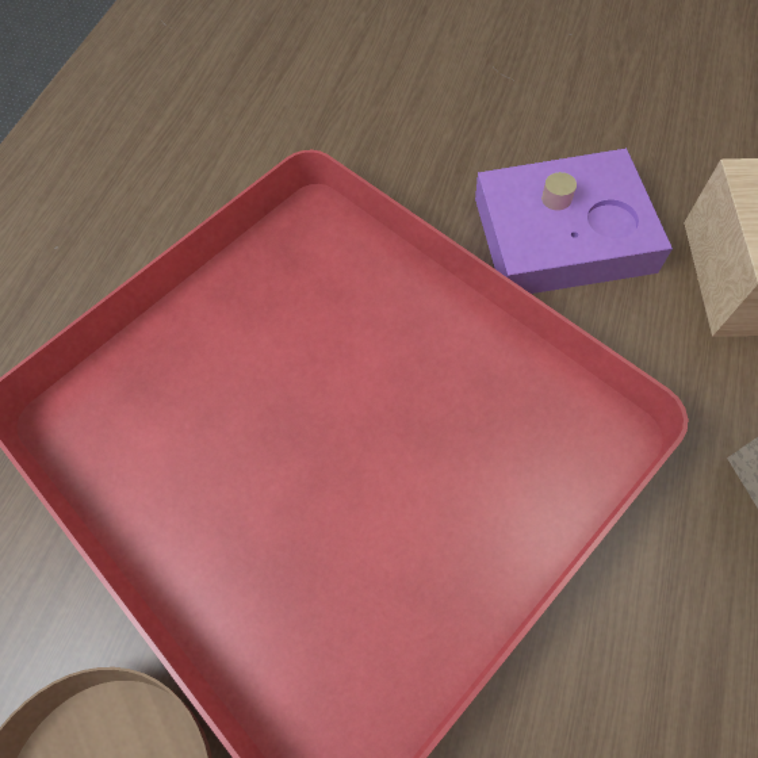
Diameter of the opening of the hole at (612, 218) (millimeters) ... 29
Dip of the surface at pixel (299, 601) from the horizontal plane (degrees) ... 0
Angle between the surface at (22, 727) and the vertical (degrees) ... 15
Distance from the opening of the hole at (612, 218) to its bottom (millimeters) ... 5
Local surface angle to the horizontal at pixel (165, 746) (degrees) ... 0
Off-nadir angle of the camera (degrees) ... 26
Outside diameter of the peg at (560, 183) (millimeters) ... 18
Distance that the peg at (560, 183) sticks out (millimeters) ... 13
